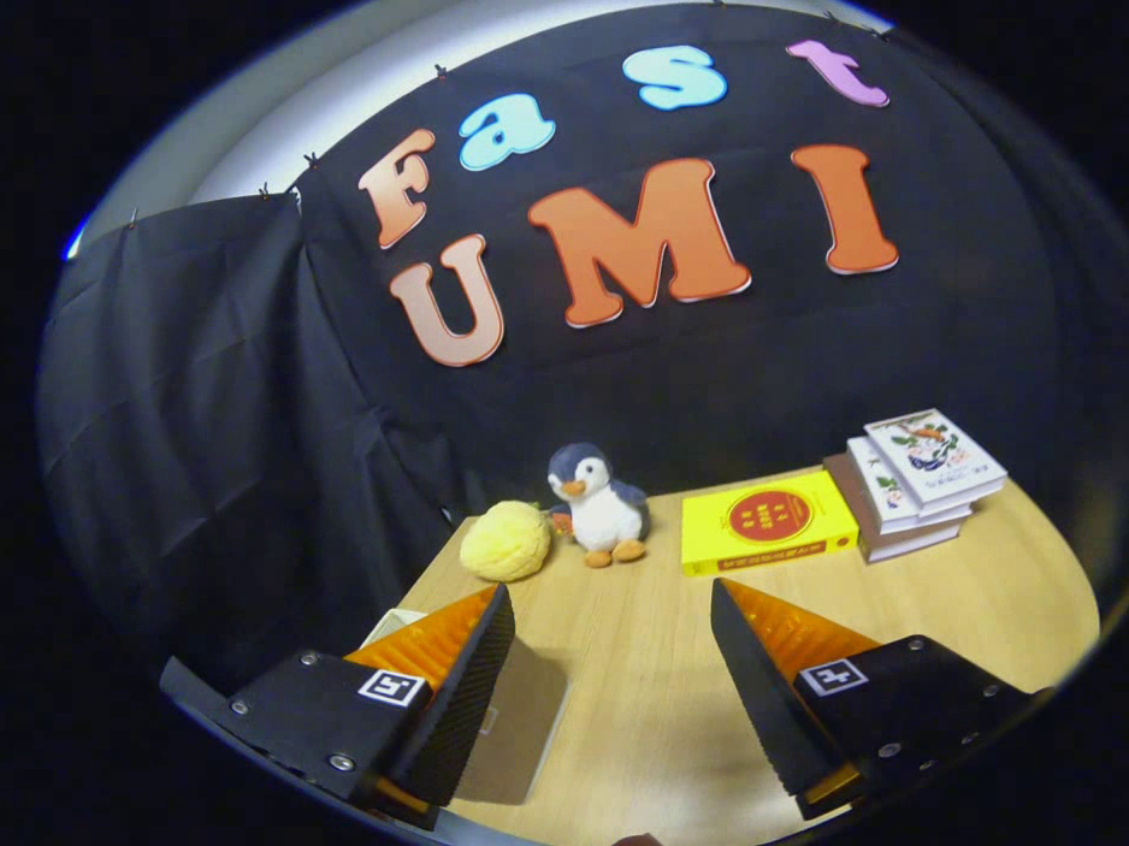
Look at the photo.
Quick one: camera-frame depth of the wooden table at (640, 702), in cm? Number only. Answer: 34.7
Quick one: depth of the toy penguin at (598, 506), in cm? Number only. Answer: 60.9
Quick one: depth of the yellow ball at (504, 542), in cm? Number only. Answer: 60.1
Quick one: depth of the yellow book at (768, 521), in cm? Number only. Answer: 54.3
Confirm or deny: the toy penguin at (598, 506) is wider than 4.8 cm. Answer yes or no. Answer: Yes.
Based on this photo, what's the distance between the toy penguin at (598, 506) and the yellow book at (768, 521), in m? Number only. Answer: 0.264
